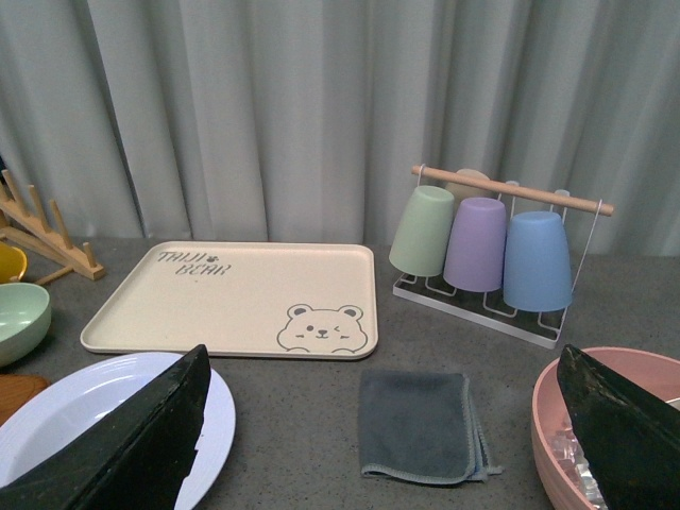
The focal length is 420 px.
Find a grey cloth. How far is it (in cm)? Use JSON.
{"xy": [421, 436], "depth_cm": 41.6}
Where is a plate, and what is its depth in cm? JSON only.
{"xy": [266, 300], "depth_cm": 62.9}
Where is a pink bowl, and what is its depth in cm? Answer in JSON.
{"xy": [650, 371], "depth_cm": 39.0}
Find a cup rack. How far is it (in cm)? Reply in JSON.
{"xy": [485, 308], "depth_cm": 60.1}
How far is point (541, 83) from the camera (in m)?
0.656
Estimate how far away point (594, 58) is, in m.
0.627
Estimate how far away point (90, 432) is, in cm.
7.0
